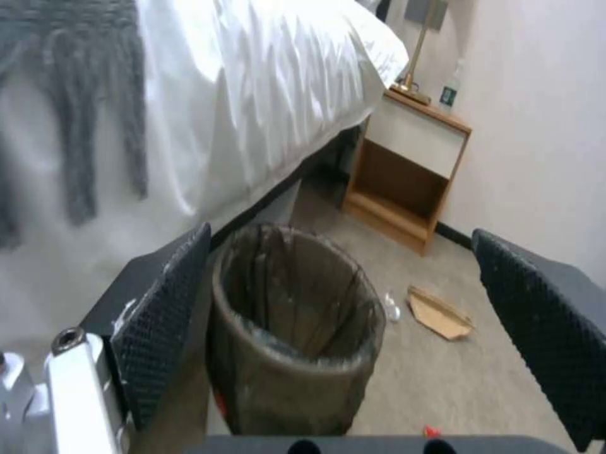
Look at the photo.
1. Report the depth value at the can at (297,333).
About 0.576 meters.
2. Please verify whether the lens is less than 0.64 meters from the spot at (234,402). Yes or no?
Yes.
